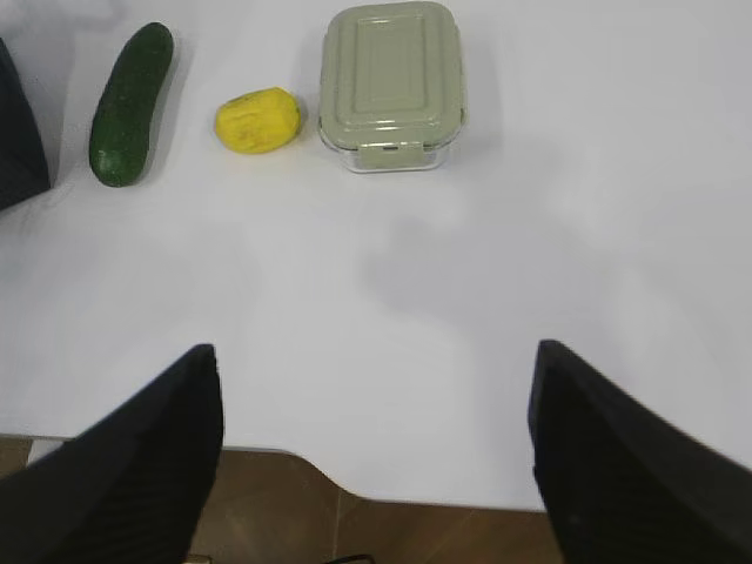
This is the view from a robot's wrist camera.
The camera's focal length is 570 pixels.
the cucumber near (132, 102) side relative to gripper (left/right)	Left.
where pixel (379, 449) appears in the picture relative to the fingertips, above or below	Below.
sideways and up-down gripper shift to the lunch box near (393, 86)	Right by 0.8 inches, up by 0.6 inches.
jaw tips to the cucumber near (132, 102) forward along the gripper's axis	15.5 inches.
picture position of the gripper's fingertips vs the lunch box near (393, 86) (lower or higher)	Lower.
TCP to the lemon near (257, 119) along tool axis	14.0 inches.
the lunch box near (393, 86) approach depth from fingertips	13.3 inches.
